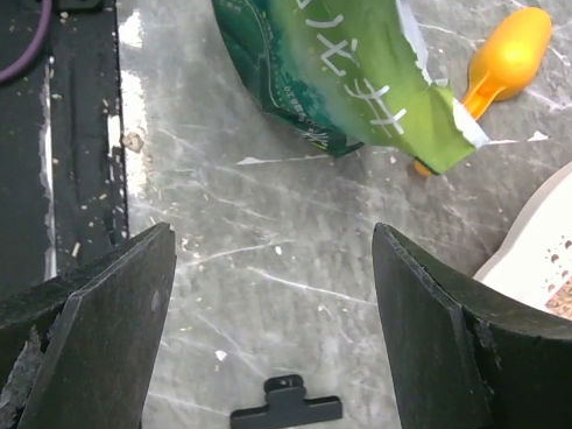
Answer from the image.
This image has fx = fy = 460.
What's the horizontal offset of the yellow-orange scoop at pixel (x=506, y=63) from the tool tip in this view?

Right: 21.3 centimeters.

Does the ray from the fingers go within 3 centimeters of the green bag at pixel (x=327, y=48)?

Nope.

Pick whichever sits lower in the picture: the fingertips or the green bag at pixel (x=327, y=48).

The fingertips.

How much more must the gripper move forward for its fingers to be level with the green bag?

15.9 centimeters.

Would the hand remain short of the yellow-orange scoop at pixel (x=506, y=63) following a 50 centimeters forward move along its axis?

Nope.

